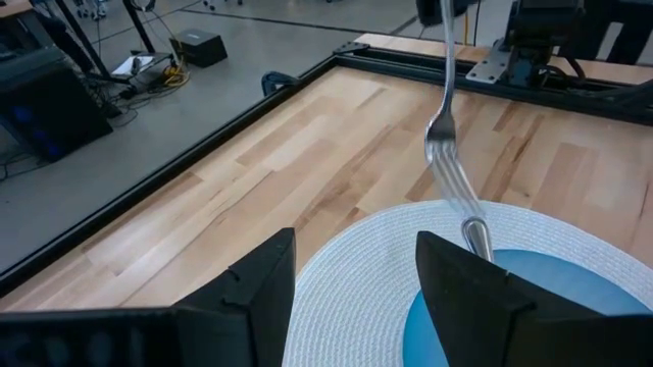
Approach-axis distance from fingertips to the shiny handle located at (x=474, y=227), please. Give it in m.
The approach depth from the fingertips to the shiny handle located at (x=474, y=227) is about 0.138 m.
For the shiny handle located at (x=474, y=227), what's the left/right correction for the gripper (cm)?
The lateral move that lines the hand up with the shiny handle located at (x=474, y=227) is 10.5 cm right.
